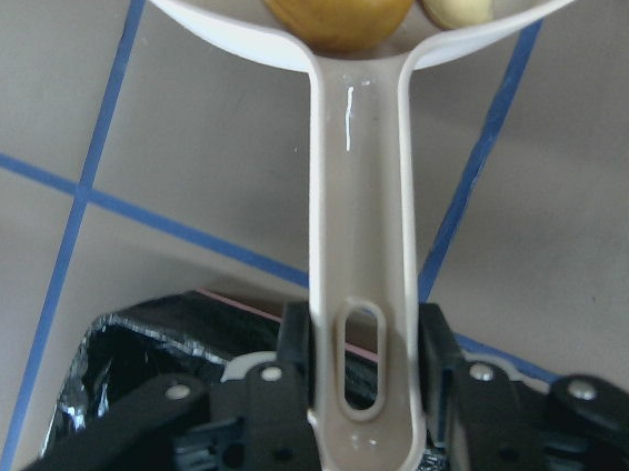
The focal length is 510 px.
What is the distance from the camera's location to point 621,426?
9.4 centimetres

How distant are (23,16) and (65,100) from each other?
67 mm

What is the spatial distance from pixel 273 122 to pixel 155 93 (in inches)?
3.32

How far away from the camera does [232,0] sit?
211 millimetres

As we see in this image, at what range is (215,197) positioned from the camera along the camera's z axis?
0.34 meters

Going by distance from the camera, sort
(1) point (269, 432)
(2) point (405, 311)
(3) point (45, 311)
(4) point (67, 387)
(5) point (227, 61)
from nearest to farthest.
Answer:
(1) point (269, 432) → (2) point (405, 311) → (4) point (67, 387) → (5) point (227, 61) → (3) point (45, 311)

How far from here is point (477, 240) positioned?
0.32 meters

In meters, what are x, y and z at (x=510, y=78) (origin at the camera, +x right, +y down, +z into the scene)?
(0.121, -0.097, 0.312)

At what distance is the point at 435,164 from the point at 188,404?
255 millimetres

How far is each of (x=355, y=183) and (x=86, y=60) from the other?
0.898ft

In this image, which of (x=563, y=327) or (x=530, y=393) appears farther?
(x=563, y=327)

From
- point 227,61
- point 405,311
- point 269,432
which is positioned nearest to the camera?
point 269,432

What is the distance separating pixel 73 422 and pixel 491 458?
28.9 cm

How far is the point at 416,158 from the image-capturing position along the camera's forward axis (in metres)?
0.32

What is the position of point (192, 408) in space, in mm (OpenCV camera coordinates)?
(-23, 33, 100)

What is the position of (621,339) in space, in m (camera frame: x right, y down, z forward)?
(0.186, 0.063, 0.309)

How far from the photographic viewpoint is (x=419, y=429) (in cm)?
14.0

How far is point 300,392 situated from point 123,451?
3.4 cm

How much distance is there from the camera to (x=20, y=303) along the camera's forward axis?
367 millimetres

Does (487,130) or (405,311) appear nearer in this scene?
(405,311)

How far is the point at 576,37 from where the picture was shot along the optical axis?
1.006 feet

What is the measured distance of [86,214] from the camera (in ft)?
1.17

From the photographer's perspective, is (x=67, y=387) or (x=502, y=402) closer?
(x=502, y=402)
